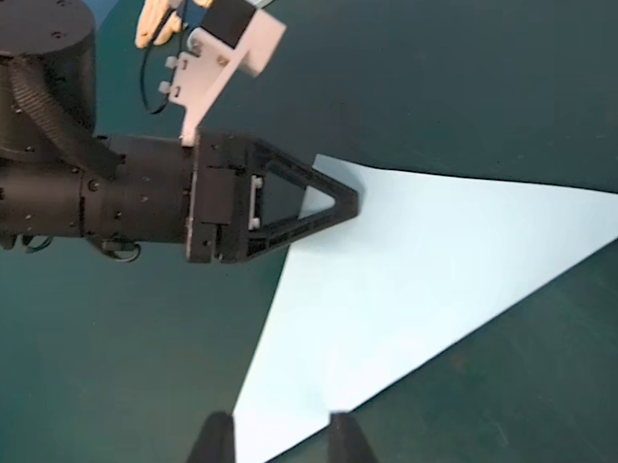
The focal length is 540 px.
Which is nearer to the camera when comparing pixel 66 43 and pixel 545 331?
pixel 66 43

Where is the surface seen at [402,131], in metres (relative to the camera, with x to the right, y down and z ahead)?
(0.062, -0.065, 0.368)

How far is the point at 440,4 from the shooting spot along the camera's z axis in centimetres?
39.2

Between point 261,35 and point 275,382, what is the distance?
0.20 m

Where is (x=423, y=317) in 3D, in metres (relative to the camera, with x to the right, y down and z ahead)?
(0.061, 0.041, 0.308)

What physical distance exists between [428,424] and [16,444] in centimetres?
36.4

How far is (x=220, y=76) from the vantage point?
0.30m

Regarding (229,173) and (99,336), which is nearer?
(229,173)

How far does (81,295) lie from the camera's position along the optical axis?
0.50 m

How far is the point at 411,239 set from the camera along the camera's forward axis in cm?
33.1

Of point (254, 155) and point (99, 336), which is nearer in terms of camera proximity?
point (254, 155)

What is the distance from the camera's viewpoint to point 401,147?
1.187 ft

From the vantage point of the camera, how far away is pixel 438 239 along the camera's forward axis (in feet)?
1.05

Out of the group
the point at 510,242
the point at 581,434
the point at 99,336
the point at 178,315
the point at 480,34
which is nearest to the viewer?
the point at 581,434

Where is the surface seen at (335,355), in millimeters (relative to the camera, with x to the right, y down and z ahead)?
(14, 64, 329)

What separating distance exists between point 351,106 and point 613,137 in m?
0.18

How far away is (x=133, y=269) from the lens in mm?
476

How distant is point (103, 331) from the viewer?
18.30 inches

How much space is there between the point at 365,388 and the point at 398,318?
4.0 cm

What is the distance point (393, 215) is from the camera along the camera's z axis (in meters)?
0.34

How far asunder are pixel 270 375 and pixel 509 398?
14.1 cm

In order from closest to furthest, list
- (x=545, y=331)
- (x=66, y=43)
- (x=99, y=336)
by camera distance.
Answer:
(x=66, y=43) < (x=545, y=331) < (x=99, y=336)

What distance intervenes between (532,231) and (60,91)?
9.60 inches
